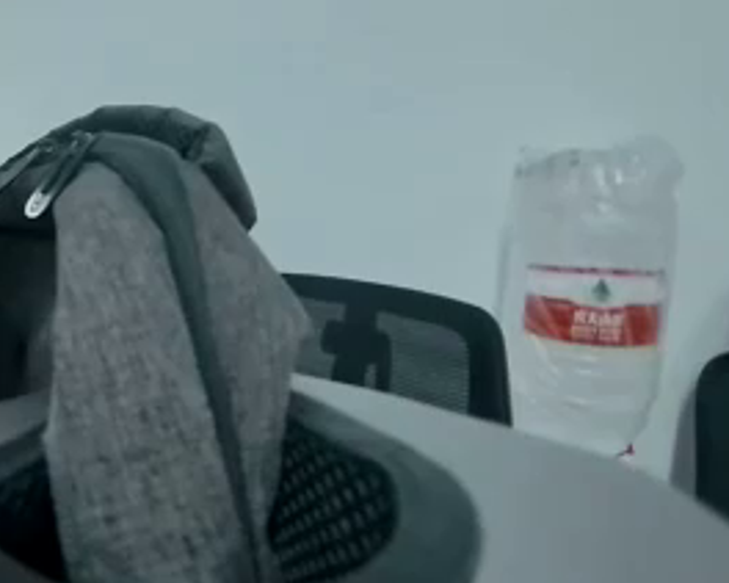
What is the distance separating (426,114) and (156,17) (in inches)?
24.90

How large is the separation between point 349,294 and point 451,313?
10.5 centimetres

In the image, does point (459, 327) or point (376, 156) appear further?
point (376, 156)

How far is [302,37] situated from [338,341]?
1.997ft

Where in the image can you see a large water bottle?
(597, 294)

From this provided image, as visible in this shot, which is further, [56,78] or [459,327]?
[56,78]

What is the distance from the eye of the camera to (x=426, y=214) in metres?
0.754

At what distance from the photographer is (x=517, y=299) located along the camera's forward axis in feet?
2.036

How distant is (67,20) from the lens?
2.347ft

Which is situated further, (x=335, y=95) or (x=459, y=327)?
(x=335, y=95)

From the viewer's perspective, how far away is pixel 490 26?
0.694m

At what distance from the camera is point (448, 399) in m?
0.361

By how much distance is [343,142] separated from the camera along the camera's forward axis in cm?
74.2

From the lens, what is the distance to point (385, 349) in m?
0.406

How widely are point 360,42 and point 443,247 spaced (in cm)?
40.1

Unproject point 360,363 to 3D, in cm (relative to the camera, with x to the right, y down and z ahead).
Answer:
(-0.3, 6.6, 41.1)

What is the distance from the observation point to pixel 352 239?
2.521 feet

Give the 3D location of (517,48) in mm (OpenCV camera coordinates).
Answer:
(303, -406, 699)
